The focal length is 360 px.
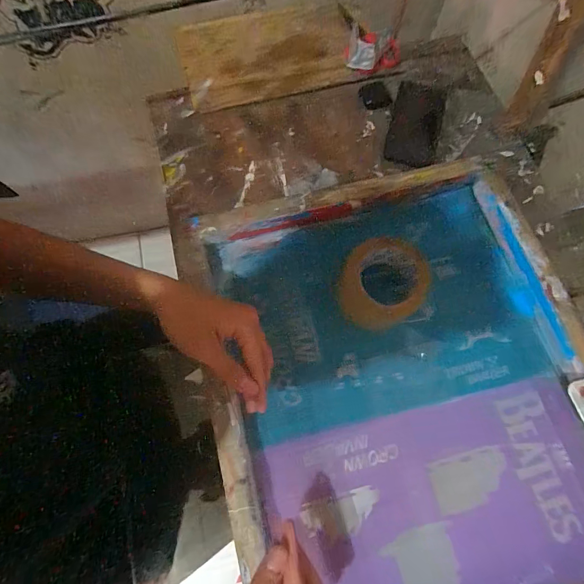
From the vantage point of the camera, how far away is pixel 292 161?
55.7 centimetres

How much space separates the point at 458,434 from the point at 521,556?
0.421 feet

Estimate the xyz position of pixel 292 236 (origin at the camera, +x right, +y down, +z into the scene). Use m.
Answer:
(0.001, -0.075, 0.497)

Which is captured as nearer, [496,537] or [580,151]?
[496,537]

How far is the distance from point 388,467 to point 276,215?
33.4 cm

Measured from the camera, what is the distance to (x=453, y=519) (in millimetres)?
382

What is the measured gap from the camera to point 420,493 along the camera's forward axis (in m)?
0.39

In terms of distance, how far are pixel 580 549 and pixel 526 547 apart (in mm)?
53

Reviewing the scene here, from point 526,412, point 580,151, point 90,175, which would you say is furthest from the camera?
point 90,175

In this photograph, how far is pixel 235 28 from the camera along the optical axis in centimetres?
67.7

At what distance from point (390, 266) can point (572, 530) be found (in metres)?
0.35

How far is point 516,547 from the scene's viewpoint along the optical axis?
36.7cm

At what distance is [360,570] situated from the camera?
366 mm

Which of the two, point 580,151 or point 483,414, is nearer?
point 483,414

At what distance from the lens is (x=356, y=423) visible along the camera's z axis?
417 mm

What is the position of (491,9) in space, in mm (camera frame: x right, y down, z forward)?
(327, -459, 612)

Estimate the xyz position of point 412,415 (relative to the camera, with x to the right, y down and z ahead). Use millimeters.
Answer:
(144, 147, 423)

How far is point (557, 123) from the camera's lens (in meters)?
0.55

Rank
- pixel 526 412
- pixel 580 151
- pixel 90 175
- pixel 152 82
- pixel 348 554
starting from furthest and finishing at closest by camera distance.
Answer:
pixel 90 175 > pixel 152 82 > pixel 580 151 > pixel 526 412 > pixel 348 554

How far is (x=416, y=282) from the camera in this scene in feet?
1.54

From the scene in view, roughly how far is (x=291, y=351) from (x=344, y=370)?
0.07m

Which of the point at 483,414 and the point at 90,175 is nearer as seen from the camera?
the point at 483,414

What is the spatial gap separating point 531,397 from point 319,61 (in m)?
0.61
